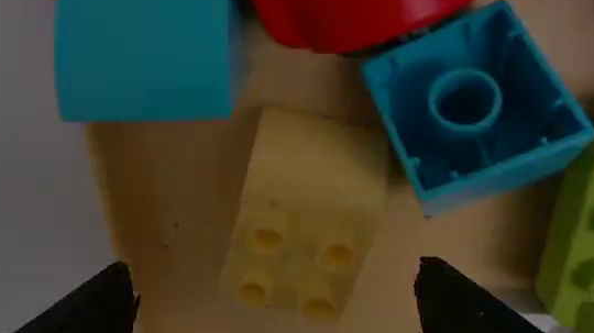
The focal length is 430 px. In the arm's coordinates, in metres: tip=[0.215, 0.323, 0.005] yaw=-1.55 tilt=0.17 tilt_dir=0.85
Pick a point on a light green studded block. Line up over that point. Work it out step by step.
Light green studded block: at (584, 245)
Going straight down, the gripper lands at: (281, 257)
Gap right in the image: about 0.069 m
Gap up in the image: about 0.006 m
Image right, in the arm's axes = (cos(yaw), sin(yaw)) = (cos(-1.55), sin(-1.55)) = (0.021, -1.000)
Image up, in the arm's axes = (-sin(yaw), cos(yaw)) = (1.000, 0.021)
Move = gap right * image right + gap up * image up = 0.069 * (0.021, -1.000) + 0.006 * (1.000, 0.021) = (0.007, -0.069) m
Goal = tip + move = (0.215, 0.323) + (0.007, -0.069) = (0.222, 0.254) m
Distance to move = sqrt(0.007^2 + (-0.069)^2) = 0.069 m
Lined up to begin with (within 0.02 m)? 0.069 >= 0.02, so no
